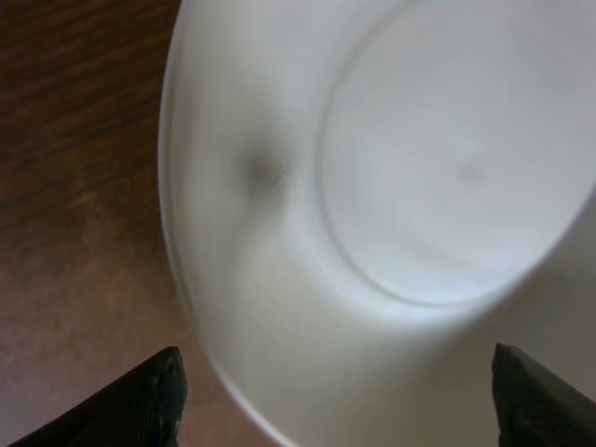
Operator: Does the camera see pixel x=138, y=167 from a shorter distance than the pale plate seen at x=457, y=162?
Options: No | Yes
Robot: Yes
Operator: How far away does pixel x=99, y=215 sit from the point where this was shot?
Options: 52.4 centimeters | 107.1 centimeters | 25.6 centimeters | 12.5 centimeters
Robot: 12.5 centimeters
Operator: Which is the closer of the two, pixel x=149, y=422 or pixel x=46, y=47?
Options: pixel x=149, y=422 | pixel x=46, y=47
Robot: pixel x=149, y=422
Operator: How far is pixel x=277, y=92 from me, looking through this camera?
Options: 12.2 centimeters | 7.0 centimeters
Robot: 12.2 centimeters
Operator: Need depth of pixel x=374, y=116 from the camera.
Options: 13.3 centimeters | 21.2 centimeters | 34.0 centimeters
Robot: 13.3 centimeters
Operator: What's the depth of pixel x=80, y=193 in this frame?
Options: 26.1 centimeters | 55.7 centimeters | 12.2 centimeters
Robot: 12.2 centimeters
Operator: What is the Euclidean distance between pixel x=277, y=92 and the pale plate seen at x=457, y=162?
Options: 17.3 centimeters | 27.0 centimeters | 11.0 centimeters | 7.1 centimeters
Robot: 7.1 centimeters
